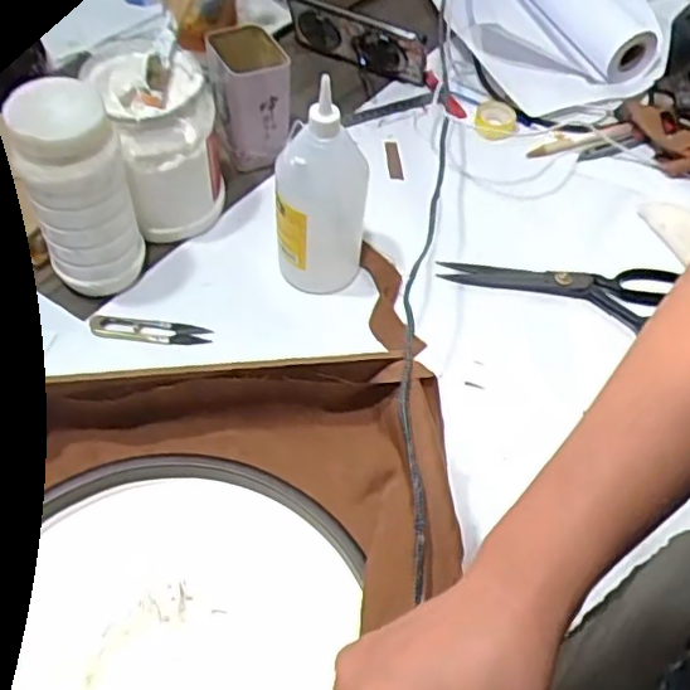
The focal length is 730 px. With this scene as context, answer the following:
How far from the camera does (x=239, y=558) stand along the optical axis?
47.5cm

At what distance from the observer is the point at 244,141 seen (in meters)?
0.797

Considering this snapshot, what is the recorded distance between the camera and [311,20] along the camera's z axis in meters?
0.946

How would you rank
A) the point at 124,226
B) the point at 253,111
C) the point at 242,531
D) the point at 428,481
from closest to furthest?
the point at 428,481 → the point at 242,531 → the point at 124,226 → the point at 253,111

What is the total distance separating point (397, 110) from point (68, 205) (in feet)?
1.613

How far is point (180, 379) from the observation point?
474 millimetres

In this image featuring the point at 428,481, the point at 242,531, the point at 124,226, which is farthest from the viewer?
the point at 124,226

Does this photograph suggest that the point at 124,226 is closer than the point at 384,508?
No

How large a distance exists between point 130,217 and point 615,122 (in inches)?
24.63

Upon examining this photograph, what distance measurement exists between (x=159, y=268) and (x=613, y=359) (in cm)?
44.3

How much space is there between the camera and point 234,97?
75.5 centimetres

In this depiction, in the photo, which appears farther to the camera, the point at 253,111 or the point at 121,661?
the point at 253,111

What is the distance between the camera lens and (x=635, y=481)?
0.320m

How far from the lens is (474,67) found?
101.3 centimetres

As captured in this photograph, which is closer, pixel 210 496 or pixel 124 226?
pixel 210 496

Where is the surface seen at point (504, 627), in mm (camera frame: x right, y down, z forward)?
(67, 119, 309)

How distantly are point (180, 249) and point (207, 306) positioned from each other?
0.078m

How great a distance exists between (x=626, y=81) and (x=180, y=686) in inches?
36.97

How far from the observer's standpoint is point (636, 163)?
2.919ft

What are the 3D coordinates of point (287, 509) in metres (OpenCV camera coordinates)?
(-0.038, 0.108, 0.484)

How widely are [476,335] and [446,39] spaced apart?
56.1cm

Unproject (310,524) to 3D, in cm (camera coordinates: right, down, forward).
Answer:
(-2.3, 11.7, 48.0)

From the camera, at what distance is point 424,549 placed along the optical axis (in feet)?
1.336
